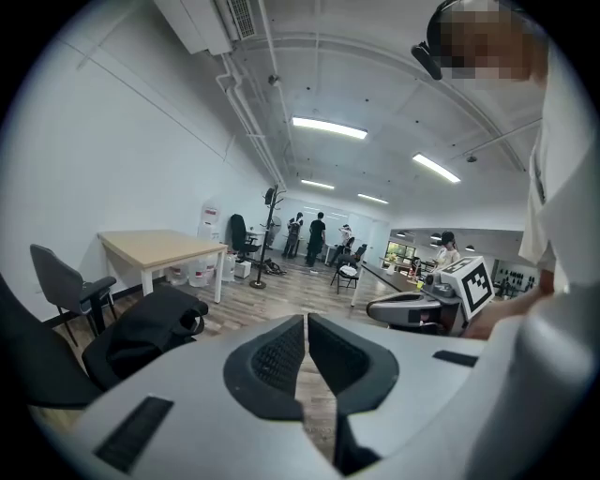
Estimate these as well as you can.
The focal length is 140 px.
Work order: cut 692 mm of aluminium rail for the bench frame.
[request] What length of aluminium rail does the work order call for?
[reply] 692 mm
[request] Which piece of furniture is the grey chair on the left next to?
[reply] The grey chair is next to a table with a light wooden top.
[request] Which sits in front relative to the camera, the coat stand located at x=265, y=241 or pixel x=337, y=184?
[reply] The coat stand located at x=265, y=241
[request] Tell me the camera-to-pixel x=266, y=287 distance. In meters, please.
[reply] 2.42 meters
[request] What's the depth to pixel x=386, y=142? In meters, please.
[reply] 2.79 meters
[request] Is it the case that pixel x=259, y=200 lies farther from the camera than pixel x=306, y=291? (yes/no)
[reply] Yes
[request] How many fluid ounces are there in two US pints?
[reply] Two US pints hold 32 US fluid ounces.
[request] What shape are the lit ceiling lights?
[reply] They are long, thin rectangles.
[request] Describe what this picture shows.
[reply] A wide-angle view past a gripper's dark jaws shows a large white room with a wooden floor, a table, chairs, a tall dark stand and several people, one of them close by on the right.
